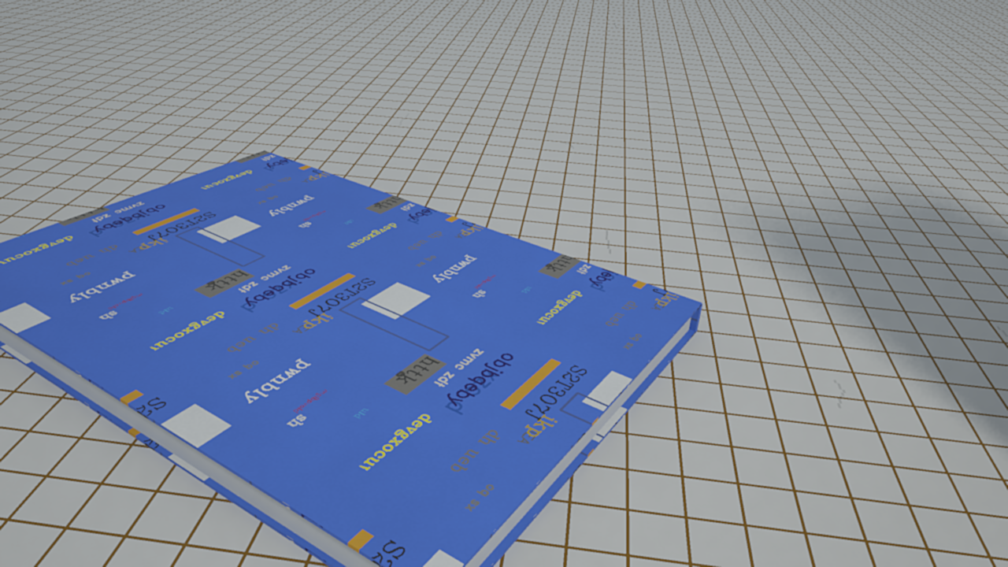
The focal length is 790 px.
Looking through the camera, the spot at pixel 827,472 is about 19.8 centimeters away.
The scene depth at the spot at pixel 469,561 is 16.1 centimeters.
The spot at pixel 429,495 lies at roughly 16.9 centimeters from the camera.
The z-distance from the camera to the spot at pixel 384,244 is 26.6 centimeters.
The spot at pixel 439,245 appears at a camera distance of 26.8 centimeters.
The estimated depth of the spot at pixel 109,226 from the camera is 26.8 centimeters.
